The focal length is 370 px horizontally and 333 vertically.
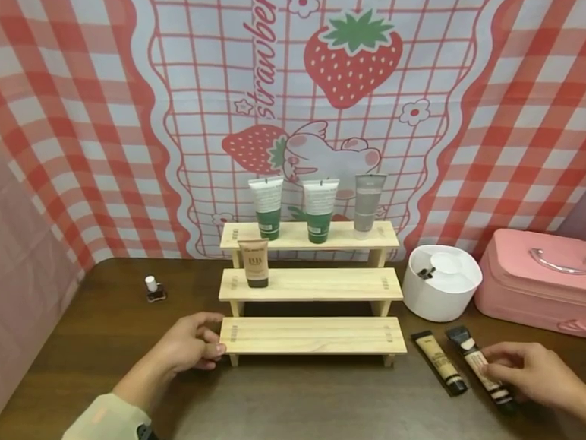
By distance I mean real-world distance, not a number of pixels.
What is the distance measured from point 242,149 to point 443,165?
1.106 feet

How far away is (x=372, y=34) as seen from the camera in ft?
1.414

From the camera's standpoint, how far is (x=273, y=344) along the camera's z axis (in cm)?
59.5

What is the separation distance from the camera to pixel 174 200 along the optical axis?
65.9cm

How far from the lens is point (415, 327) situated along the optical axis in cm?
67.8

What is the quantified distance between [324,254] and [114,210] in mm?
436

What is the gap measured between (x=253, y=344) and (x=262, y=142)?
0.354 metres

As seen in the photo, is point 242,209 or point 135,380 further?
point 242,209

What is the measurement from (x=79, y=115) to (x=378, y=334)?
1.966 ft

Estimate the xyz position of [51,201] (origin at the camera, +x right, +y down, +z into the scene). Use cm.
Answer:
(-41.3, -3.6, 60.6)

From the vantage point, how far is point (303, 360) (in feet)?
2.040

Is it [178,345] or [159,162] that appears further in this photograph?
[159,162]

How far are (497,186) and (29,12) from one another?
75.8cm

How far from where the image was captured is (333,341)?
0.601 m

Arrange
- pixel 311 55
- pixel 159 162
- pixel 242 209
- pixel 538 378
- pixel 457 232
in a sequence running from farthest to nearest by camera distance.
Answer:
pixel 457 232
pixel 242 209
pixel 159 162
pixel 538 378
pixel 311 55

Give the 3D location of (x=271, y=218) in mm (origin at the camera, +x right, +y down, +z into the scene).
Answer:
(-35, -3, 589)

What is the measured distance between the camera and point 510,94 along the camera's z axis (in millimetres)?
546

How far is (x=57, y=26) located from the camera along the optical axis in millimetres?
418

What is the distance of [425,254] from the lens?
2.207 feet

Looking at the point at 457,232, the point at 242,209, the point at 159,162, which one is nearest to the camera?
the point at 159,162

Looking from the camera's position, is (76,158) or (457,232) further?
(457,232)

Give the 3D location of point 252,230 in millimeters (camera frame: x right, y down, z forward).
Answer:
(-70, 21, 638)

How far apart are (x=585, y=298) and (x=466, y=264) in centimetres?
18.1
